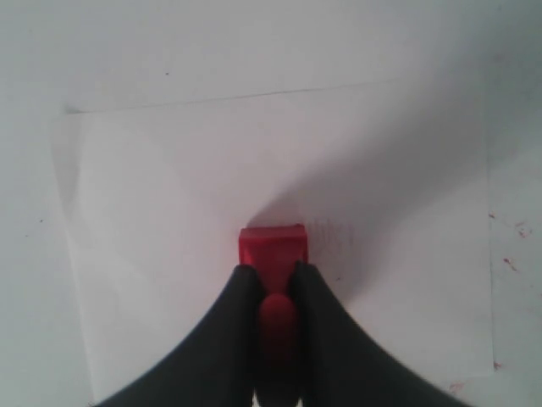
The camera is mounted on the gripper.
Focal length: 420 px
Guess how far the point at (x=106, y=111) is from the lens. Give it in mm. Approximately 138 millimetres.
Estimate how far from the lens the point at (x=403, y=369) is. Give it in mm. Approximately 70 millimetres.
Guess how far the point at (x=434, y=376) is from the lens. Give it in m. Approximately 0.148 metres.
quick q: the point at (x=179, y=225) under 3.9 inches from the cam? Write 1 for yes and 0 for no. 0
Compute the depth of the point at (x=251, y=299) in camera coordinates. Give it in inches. Approximately 3.7 inches.
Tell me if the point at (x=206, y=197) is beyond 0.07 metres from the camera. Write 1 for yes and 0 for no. 1
